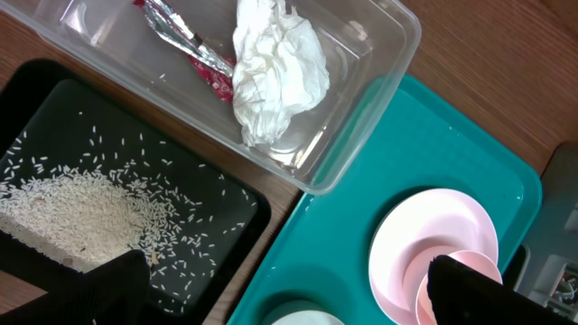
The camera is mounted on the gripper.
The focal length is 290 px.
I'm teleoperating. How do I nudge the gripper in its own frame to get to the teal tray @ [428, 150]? right: 0.182 m, down: 0.081 m and forward: 0.284 m
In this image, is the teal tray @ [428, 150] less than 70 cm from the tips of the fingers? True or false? true
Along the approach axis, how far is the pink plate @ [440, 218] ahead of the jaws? 0.245 m
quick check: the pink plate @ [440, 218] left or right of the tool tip right
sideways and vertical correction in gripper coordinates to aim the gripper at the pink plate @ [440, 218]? right: 0.198 m and down: 0.162 m
